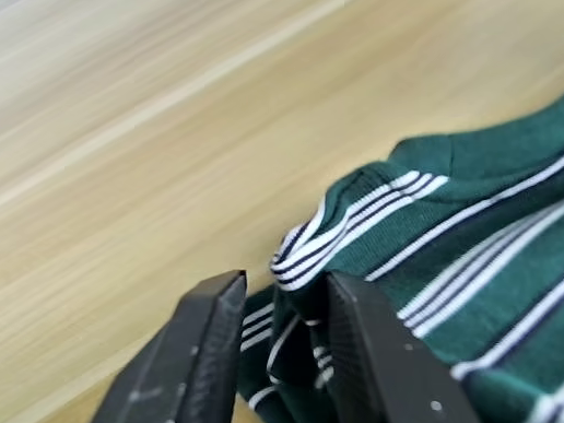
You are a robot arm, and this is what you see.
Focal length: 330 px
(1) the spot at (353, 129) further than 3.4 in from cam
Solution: yes
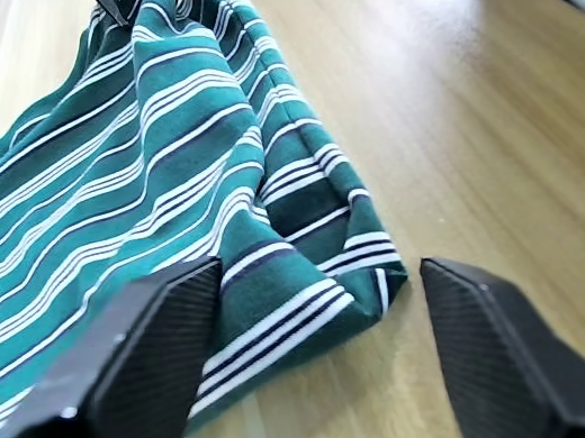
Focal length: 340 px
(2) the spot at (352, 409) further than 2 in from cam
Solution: yes
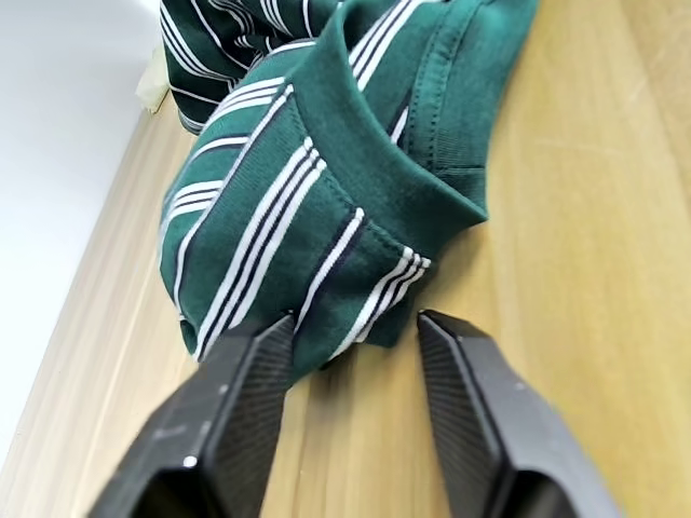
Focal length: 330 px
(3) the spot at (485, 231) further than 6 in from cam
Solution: no
